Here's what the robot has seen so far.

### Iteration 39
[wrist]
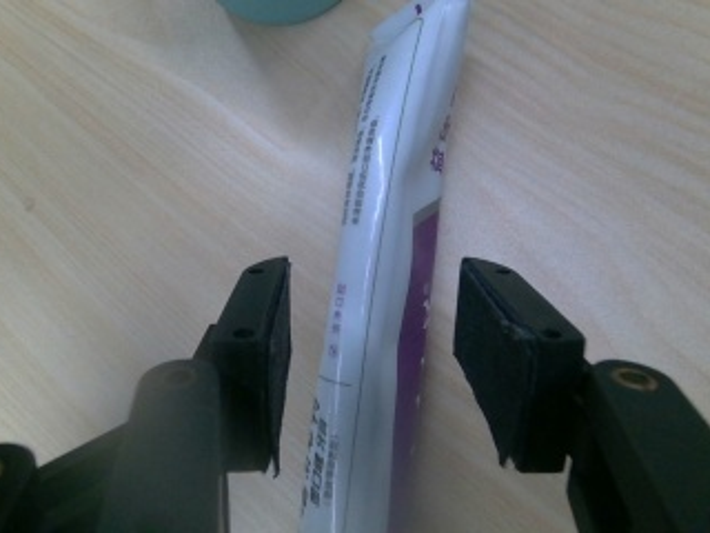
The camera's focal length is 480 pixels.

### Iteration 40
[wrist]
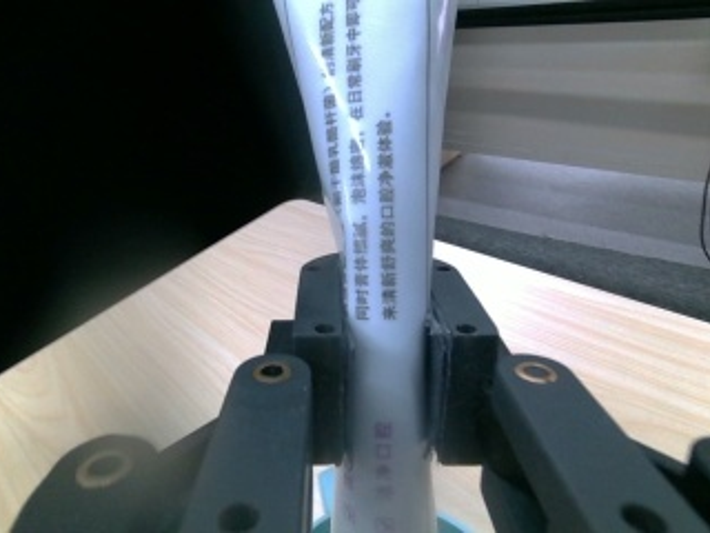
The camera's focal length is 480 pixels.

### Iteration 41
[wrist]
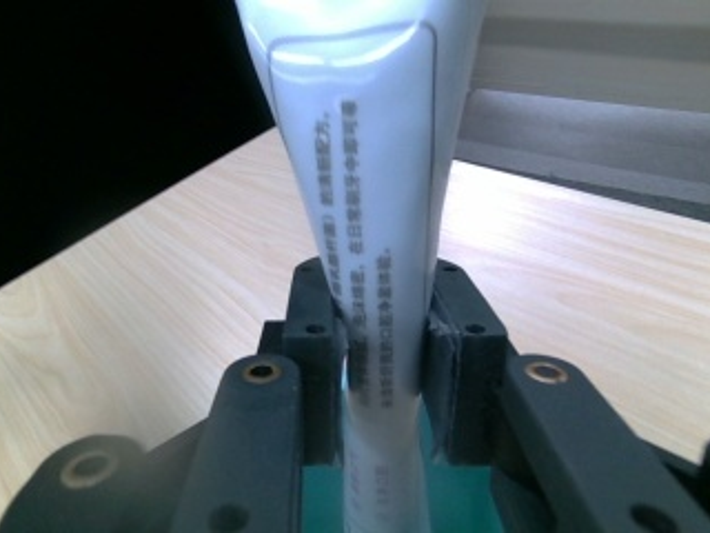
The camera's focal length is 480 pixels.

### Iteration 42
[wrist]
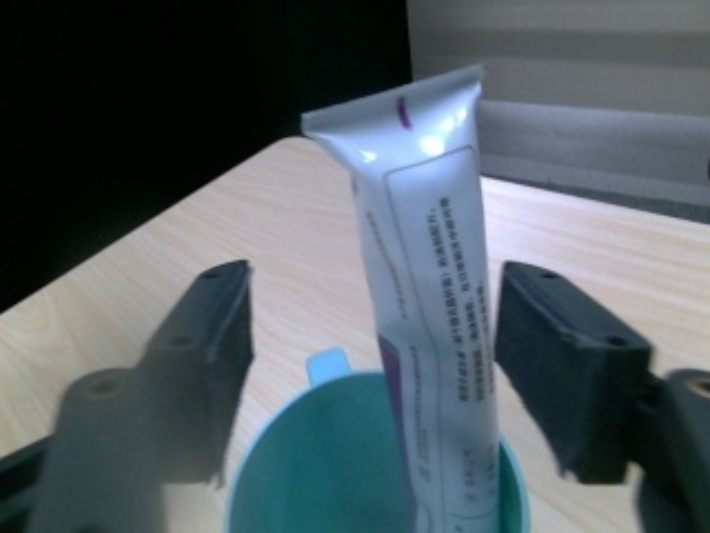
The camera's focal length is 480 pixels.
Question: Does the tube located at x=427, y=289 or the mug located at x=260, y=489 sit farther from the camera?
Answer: the mug

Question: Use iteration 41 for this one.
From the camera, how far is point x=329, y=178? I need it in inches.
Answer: about 2.9 inches

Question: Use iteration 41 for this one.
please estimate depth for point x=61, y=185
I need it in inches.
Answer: about 29.3 inches

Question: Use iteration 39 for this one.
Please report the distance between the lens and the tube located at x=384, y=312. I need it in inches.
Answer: about 5.2 inches

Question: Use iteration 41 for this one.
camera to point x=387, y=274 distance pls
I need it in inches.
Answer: about 3.2 inches

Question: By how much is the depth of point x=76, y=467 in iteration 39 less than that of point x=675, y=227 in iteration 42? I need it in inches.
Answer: 10.9 inches

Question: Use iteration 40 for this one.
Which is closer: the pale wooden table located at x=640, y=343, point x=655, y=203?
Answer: the pale wooden table located at x=640, y=343

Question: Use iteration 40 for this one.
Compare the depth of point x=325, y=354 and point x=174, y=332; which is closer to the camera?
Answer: point x=325, y=354

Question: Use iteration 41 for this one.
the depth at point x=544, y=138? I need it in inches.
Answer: about 57.7 inches

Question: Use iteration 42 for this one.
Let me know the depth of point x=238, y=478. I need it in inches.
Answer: about 5.7 inches

